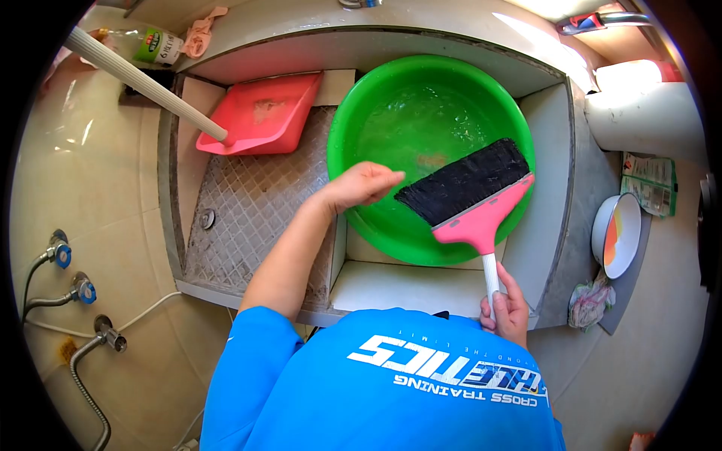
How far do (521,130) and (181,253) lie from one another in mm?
716

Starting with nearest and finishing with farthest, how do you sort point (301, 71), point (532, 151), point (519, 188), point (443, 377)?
point (443, 377) < point (519, 188) < point (532, 151) < point (301, 71)

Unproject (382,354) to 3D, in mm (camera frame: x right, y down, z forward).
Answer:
(16, 104, 178)

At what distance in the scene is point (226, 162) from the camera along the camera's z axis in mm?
432

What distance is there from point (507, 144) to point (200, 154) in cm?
61.2

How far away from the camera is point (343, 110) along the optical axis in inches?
13.44

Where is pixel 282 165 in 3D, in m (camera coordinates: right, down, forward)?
(-0.160, -0.132, 0.421)

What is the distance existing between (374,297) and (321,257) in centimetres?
12.3

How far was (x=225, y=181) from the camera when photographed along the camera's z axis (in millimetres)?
424

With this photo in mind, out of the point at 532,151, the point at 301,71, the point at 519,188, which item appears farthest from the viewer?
the point at 301,71

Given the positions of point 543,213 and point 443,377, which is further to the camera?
point 543,213

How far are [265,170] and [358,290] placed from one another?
29.8cm

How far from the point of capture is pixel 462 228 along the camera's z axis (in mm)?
294

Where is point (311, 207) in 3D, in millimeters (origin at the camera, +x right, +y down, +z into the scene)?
(-69, -34, 300)

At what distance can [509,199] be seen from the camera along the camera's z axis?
0.941ft

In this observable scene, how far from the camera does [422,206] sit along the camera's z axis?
1.044ft

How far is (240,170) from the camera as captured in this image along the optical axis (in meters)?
0.427

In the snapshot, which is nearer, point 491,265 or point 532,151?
point 491,265

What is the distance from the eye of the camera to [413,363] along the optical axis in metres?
0.174

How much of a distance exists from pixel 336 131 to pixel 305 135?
11.4 cm

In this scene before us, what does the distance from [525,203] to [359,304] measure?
0.360 metres

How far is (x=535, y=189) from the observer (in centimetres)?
37.9
